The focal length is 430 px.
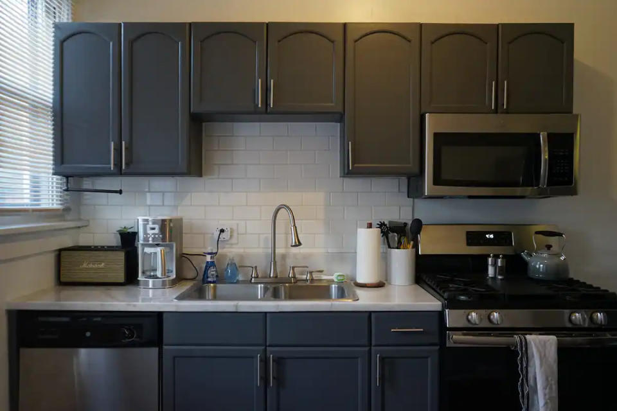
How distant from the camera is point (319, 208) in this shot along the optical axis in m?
2.62

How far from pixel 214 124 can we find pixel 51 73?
36.6 inches

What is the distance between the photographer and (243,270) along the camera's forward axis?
2594 mm

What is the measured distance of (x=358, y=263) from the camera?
2.40 meters

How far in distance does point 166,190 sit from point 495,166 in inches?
74.8

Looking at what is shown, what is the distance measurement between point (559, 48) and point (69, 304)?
2773 mm

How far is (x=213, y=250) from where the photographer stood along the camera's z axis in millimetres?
2574

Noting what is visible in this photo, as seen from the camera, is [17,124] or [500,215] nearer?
[17,124]

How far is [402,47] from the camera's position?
2268 millimetres

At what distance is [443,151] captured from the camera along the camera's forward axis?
88.7 inches

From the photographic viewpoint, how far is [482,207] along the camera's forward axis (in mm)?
2619

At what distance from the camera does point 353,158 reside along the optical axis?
227cm

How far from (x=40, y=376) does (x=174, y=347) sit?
0.64 meters

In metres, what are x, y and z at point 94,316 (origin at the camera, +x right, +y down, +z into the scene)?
(-0.99, 0.51, 1.96)

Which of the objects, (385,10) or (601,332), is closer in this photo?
(601,332)

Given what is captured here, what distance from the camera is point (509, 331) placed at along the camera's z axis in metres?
1.93

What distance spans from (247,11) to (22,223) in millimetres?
1720

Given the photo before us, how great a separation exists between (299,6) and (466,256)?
71.7 inches

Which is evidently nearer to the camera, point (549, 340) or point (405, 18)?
point (549, 340)

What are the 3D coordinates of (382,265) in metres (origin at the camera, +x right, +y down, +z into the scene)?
(0.46, 0.37, 2.61)

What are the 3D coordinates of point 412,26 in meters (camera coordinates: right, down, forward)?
(0.56, -0.95, 2.26)
